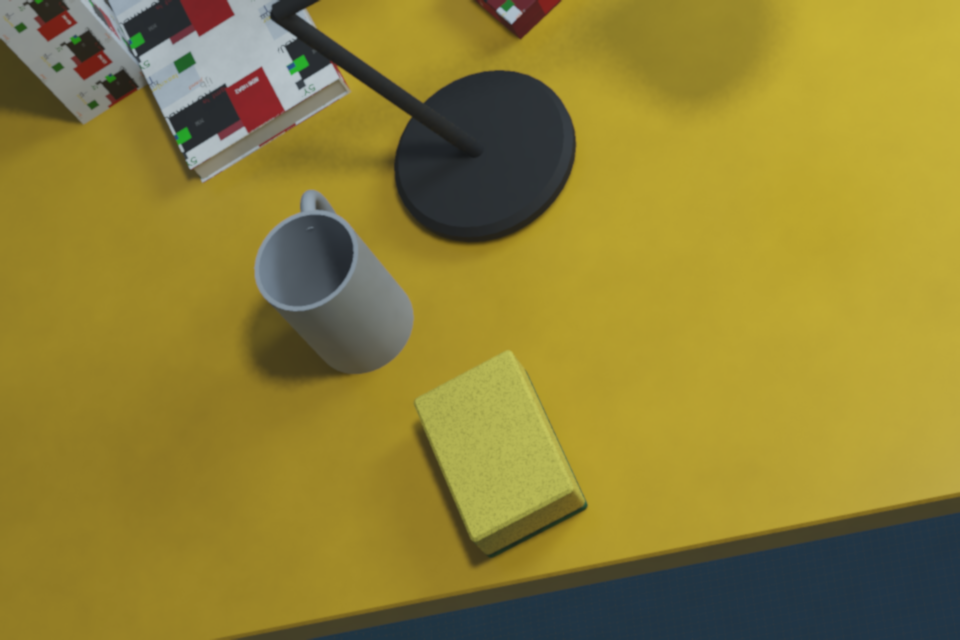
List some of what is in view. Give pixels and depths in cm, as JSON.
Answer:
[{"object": "mug", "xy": [315, 270], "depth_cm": 158.6}]

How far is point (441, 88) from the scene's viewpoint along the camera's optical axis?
1.646 meters

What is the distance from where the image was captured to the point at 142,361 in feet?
5.411

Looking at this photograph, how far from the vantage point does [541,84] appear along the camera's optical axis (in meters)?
1.619

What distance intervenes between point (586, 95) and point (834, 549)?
2.972ft

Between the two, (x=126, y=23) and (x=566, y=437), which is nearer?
(x=566, y=437)

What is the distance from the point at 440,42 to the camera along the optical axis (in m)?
1.681

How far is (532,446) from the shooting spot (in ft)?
4.867

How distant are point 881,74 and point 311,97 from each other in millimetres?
403

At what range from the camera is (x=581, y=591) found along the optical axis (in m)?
2.460

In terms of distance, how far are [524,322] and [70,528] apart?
0.343m

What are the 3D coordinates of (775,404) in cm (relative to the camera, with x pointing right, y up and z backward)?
(18.5, -5.3, -148.1)

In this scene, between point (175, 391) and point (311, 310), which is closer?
point (311, 310)

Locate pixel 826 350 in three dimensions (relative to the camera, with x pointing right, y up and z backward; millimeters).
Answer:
(218, -19, -1485)

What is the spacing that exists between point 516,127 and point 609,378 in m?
0.197

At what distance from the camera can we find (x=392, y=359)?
158.4cm

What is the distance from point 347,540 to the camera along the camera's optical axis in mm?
1538

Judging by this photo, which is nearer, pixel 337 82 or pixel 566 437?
pixel 566 437
